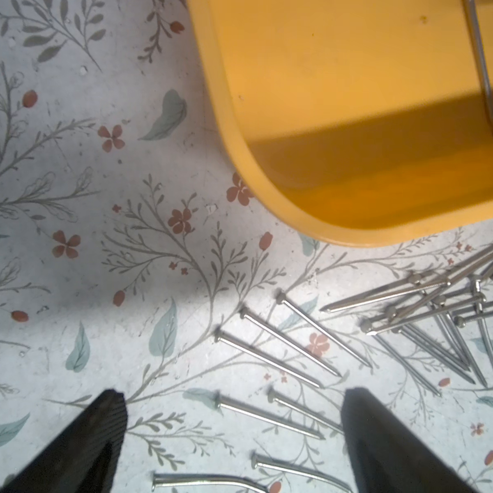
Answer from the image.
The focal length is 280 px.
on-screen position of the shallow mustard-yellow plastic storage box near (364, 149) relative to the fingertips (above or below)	above
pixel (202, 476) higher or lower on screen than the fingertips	lower
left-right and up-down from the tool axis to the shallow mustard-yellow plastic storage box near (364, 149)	right by 0.07 m, up by 0.06 m
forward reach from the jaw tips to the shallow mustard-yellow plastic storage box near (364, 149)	0.09 m
